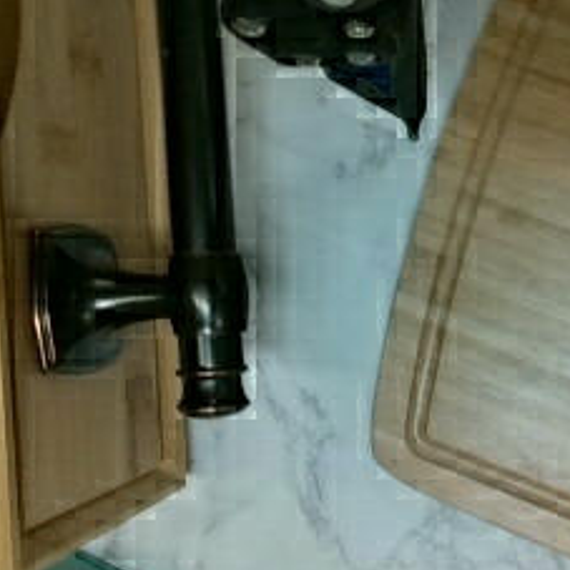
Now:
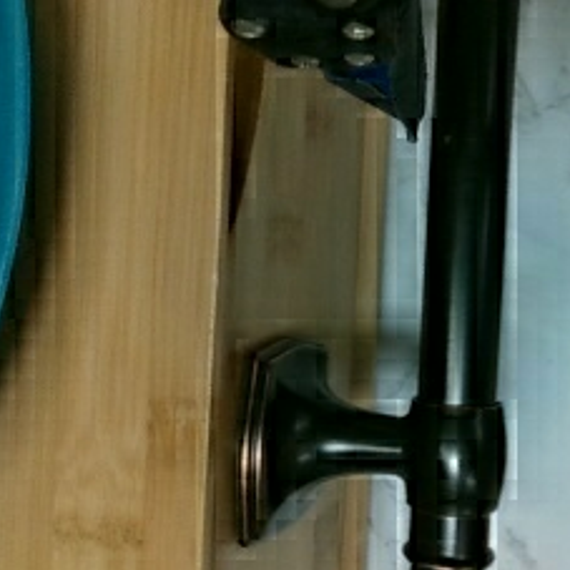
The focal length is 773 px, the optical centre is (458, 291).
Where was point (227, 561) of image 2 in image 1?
[29, 382]
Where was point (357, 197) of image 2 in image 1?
[137, 129]
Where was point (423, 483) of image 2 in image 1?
[184, 319]
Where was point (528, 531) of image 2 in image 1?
[318, 388]
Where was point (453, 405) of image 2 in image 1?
[198, 254]
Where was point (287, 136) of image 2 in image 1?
[50, 69]
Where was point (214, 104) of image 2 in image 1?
out of view
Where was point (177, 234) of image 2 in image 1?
out of view
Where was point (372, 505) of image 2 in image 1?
hidden
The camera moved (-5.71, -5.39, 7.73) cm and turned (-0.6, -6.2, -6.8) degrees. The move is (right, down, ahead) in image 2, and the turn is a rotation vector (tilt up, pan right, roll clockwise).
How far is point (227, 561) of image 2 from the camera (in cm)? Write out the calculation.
Same point in image 1: (29, 382)
Lens distortion: small
With the camera's turn undone = (29, 382) rotated by (0.6, 6.2, 6.8) degrees = (126, 325)
Shift in y = 325 - 561 = -236 px
Pixels from centre = 325 - 291 = 34 px
Depth = (focal length * move down - pixels from centre * move ahead) / shift = (773 * (-5.39) - 34 * 7.73) / (-236) = (-4166.47 - 262.82) / (-236) = -4429.29 / (-236) = 18.8 cm
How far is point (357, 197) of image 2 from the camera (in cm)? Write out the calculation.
Same point in image 1: (137, 129)
Lens distortion: small
With the camera's turn undone = (137, 129) rotated by (0.6, 6.2, 6.8) degrees = (251, 96)
Shift in x = 251 - 357 = -106 px
Pixels from centre = 251 - 458 = -207 px
Depth = (focal length * move right - pixels from centre * move ahead) / shift = (773 * (-5.71) - (-207) * 7.73) / (-106) = (-4413.83 - (-1600.11)) / (-106) = -2813.72 / (-106) = 26.5 cm
